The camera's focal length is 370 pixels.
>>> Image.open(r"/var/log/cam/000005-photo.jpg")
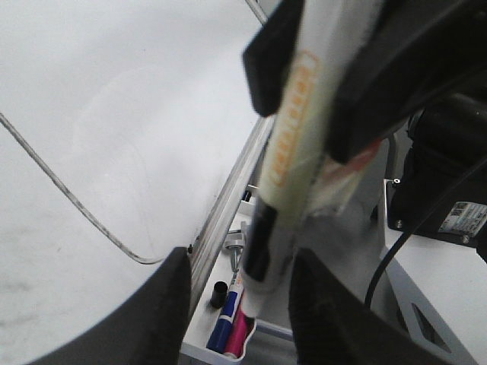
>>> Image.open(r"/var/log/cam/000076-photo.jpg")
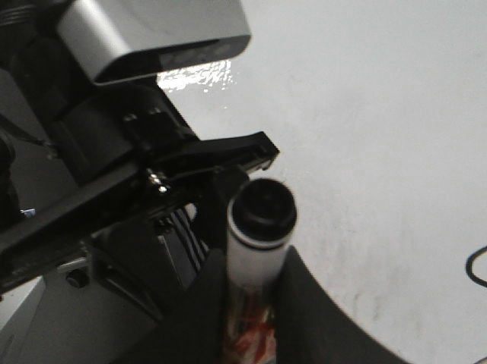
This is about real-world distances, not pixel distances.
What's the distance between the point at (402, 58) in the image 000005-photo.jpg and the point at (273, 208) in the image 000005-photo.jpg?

~1.8 inches

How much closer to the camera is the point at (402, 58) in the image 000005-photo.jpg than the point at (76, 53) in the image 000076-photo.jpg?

2.5 inches

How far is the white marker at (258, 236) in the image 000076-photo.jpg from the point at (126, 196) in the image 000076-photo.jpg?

~3.5 inches

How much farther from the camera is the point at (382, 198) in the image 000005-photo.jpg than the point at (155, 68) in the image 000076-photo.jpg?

13.0 inches

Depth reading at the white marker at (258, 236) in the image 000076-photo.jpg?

~3.3 inches

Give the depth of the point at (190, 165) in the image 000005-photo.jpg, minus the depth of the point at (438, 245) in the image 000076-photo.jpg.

1.8 inches

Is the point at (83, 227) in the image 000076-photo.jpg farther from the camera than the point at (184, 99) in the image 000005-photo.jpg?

no

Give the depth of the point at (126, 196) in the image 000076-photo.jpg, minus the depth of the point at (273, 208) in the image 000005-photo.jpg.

2.2 inches

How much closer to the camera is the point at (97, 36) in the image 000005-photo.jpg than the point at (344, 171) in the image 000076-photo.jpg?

2.0 inches

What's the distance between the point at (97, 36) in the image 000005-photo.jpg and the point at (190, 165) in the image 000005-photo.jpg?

~4.3 inches

